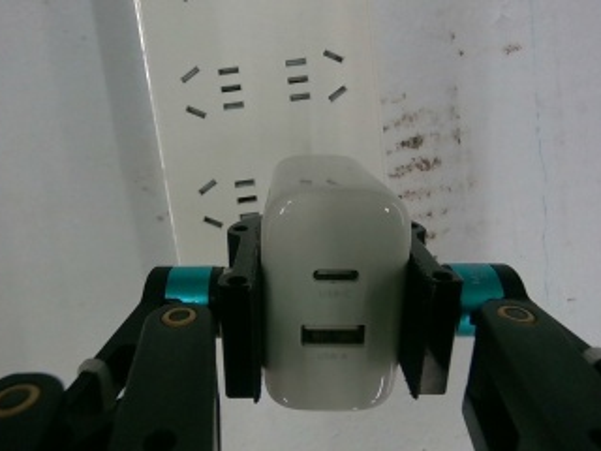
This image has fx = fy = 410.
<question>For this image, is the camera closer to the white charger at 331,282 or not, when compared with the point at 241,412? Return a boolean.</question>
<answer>True</answer>
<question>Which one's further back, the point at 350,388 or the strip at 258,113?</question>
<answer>The strip at 258,113 lies farther out.</answer>
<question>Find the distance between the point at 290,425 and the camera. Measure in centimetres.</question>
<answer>Roughly 20.3 cm from the viewpoint.</answer>
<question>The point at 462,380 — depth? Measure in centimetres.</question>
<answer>Around 20.8 cm.</answer>
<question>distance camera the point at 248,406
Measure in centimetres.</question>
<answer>Roughly 20.0 cm from the viewpoint.</answer>
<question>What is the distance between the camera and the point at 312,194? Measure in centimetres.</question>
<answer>I'd estimate 8.0 cm.</answer>
